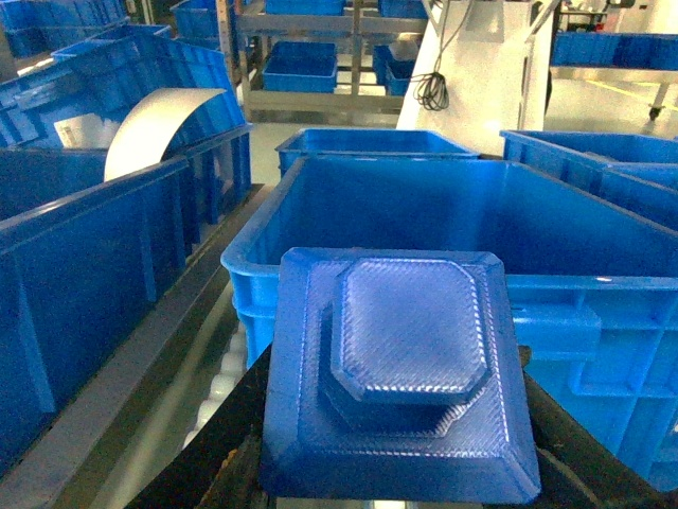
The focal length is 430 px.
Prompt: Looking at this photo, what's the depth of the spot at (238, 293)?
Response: Around 24.5 cm.

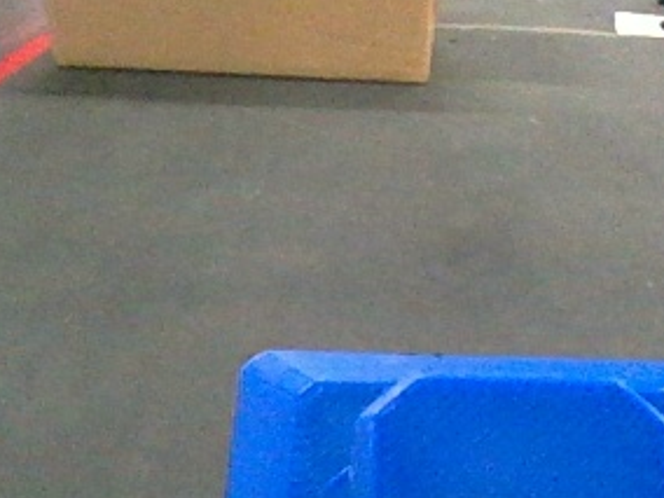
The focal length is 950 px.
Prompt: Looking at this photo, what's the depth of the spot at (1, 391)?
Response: Around 54.7 cm.

